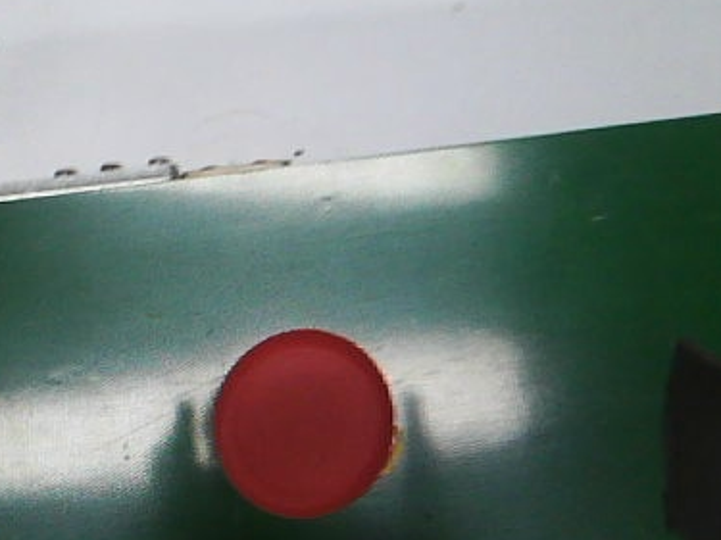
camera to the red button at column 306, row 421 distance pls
roughly 18.4 cm
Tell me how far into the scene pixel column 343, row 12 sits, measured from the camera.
roughly 35.9 cm
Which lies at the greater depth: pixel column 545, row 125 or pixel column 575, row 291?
pixel column 545, row 125
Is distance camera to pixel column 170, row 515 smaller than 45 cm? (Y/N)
Y
